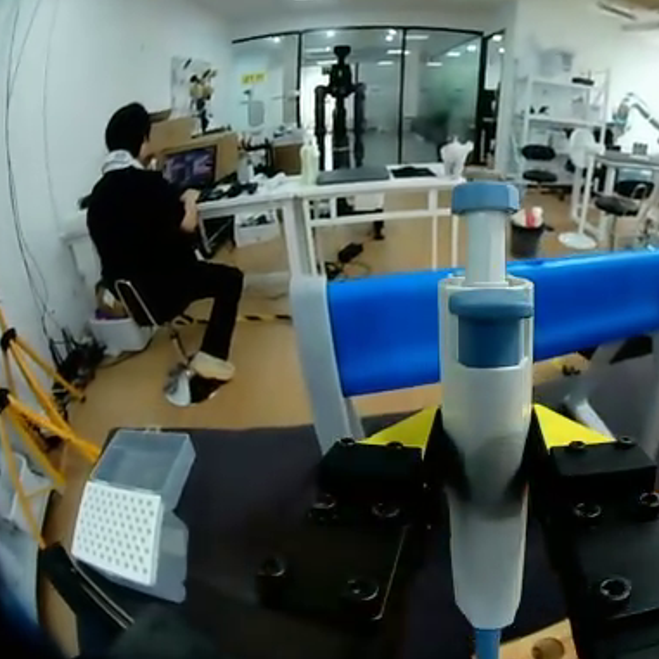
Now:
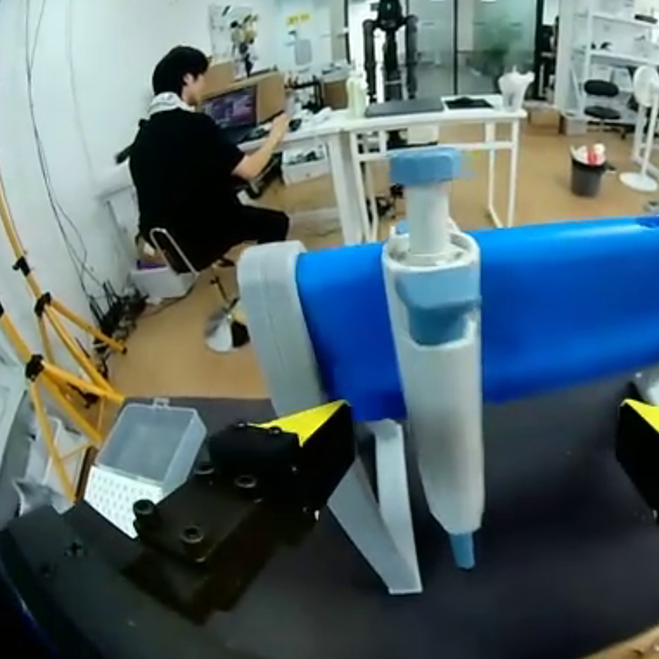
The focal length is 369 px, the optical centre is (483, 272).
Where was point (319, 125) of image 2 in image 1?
[273, 189]
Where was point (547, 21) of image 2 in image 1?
[489, 86]
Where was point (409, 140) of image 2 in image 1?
[355, 207]
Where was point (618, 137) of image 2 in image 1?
[556, 198]
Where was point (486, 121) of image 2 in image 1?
[430, 189]
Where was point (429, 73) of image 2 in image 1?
[375, 139]
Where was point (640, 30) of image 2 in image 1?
[578, 92]
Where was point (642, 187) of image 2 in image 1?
[580, 245]
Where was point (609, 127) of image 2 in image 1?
[547, 189]
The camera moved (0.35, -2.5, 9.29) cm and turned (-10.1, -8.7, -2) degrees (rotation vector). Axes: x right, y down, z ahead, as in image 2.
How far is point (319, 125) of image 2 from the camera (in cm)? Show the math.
In image 1: (273, 189)
Lens distortion: too large to triangulate
Depth ≈ 139.6 cm
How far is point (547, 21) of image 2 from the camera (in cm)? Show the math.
In image 1: (489, 86)
Lens distortion: too large to triangulate
Depth ≈ 444.4 cm
